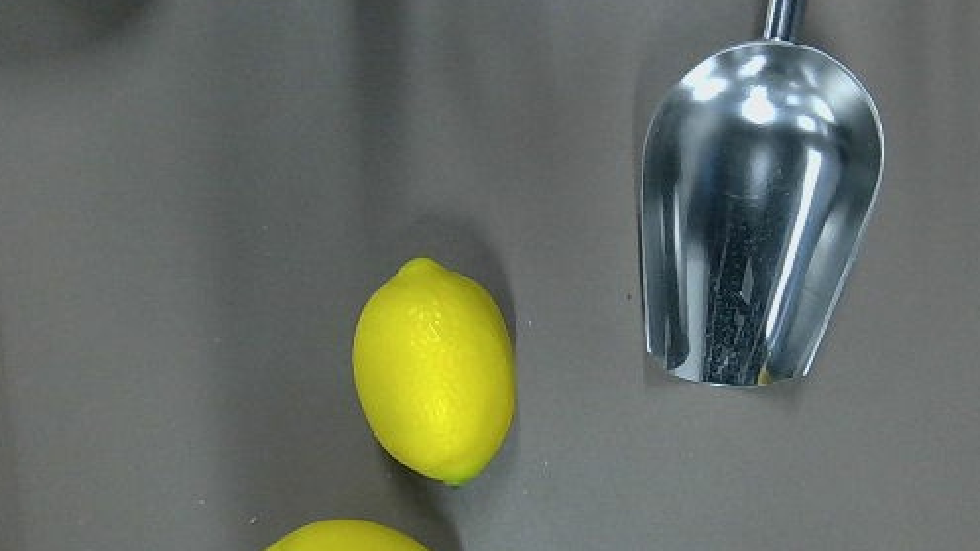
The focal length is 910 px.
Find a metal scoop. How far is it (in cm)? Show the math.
Position in the image: (760, 209)
Opposite edges: (685, 74), (881, 139)
Size in the image = √((881 − 685)² + (139 − 74)²) = 206 px
Physical size ≈ 8.4 cm
Distance = focal length × physical size ÷ size in the image = 910 × 8.4 ÷ 206 = 37.1 cm
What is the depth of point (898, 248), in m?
0.408
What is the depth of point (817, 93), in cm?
36.3
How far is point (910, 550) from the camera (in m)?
0.413
